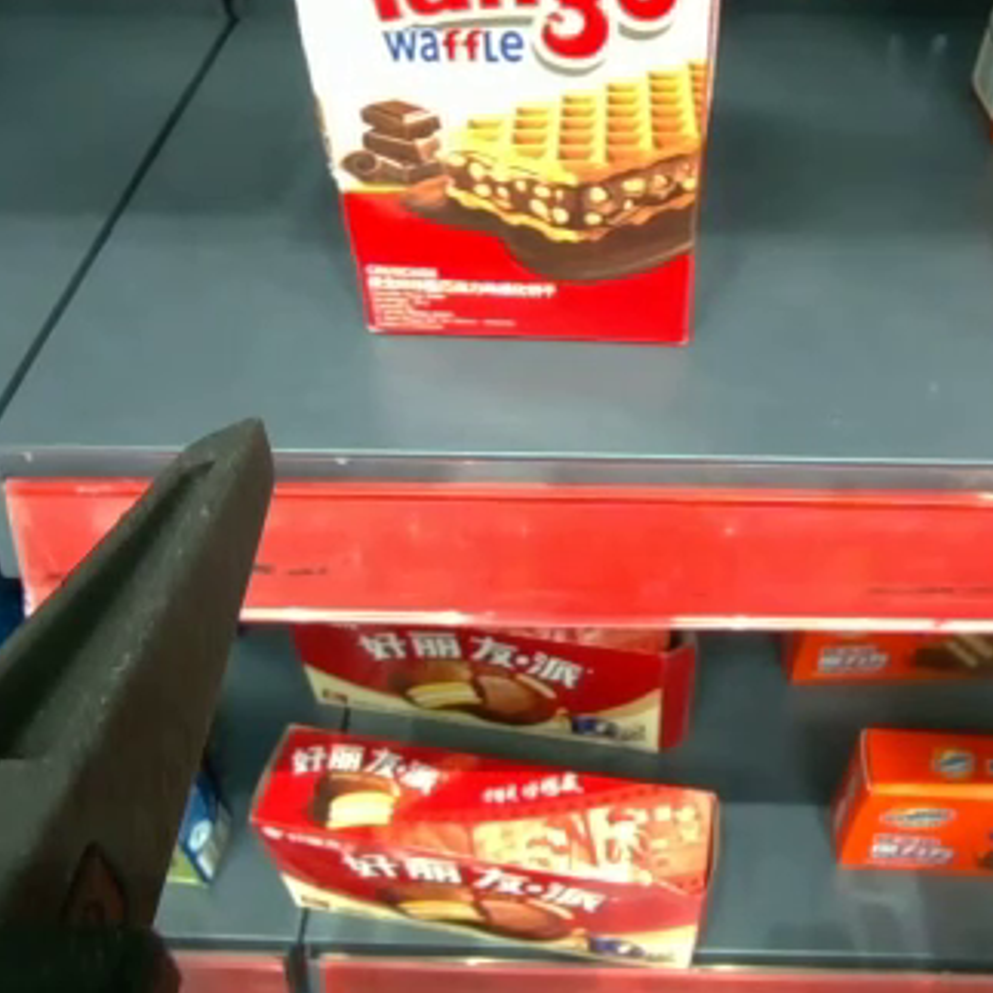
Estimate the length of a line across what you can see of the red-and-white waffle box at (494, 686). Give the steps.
Real size ≈ 26.5 cm
Opposite edges: (310, 683), (688, 690)
Apparent size = √((688 − 310)² + (690 − 683)²) = 378 px
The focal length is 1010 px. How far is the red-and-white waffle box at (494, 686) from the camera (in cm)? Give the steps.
Distance = focal length × real size / apparent size = 1010 × 26.5 / 378 = 70.8 cm
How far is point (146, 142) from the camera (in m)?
0.406
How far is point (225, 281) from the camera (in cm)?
34.7
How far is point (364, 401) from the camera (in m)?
0.309
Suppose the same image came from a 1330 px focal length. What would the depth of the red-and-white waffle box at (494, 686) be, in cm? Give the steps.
Distance = focal length × real size / apparent size = 1330 × 26.5 / 378 = 93.2 cm
